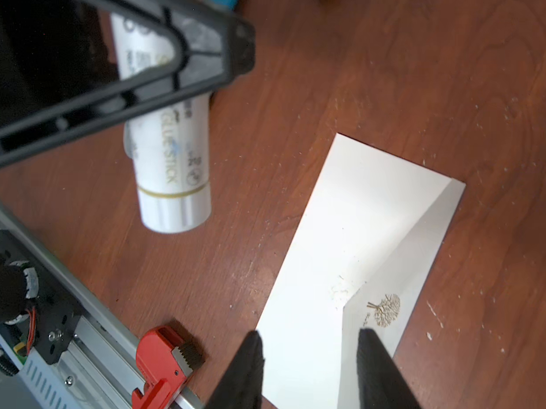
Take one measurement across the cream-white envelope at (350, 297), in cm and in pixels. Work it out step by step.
Physical span ≈ 11.2 cm
Edge pixels: (280, 269), (407, 321)
Apparent span = √((407 - 280)² + (321 - 269)²) = 137 px
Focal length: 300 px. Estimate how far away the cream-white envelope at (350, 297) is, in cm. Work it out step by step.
Depth = focal length · physical span / apparent span = 300 · 11.2 / 137 = 24.5 cm
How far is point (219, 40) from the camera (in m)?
0.075
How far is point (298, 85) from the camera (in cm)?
28.7
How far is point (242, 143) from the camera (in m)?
0.301
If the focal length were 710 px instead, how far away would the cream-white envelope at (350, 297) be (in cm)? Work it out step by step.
Depth = focal length · physical span / apparent span = 710 · 11.2 / 137 = 58.0 cm
